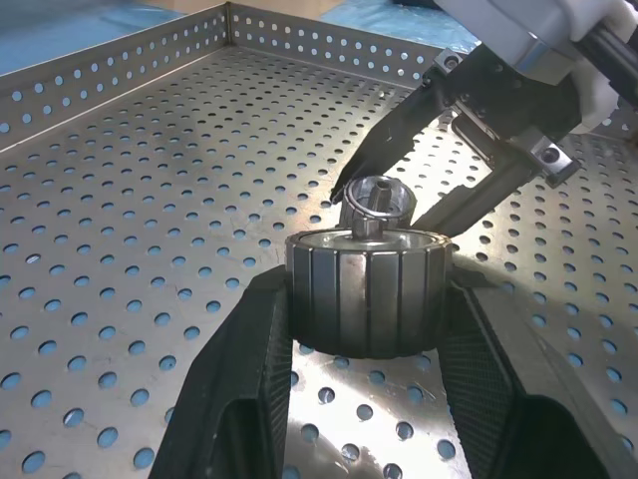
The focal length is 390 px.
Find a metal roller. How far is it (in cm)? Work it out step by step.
Position in the image: (369, 283)
Endpoints: (292, 287), (445, 287)
Size in the image = 445 - 292 = 153 px
True size: about 3.4 cm
Depth = focal length * true size / size in the image = 390 * 3.4 / 153 = 8.7 cm
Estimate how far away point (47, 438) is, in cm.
12.8
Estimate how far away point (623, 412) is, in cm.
15.0
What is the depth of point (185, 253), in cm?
19.3
